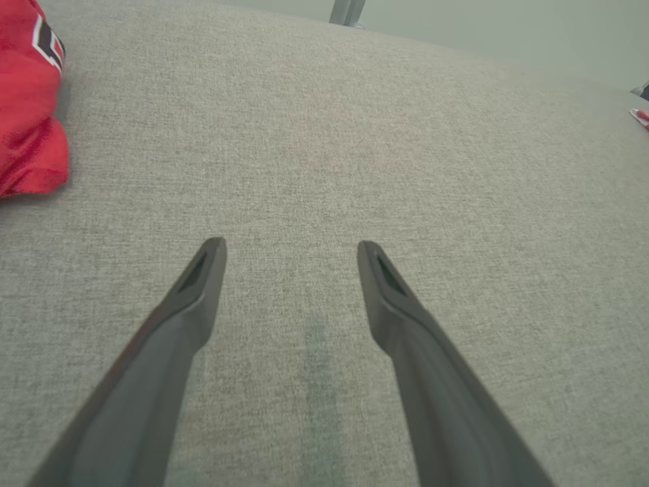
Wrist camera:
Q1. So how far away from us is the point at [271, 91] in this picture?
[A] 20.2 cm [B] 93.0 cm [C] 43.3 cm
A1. A

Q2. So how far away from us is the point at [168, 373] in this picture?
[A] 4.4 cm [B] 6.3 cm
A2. B

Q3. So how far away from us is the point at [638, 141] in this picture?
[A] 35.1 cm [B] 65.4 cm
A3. A

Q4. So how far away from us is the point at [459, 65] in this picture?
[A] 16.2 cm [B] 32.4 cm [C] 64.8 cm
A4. B

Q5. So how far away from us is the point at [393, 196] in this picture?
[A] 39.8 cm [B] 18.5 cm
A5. B

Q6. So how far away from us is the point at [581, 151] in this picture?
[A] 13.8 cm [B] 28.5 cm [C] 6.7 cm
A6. B

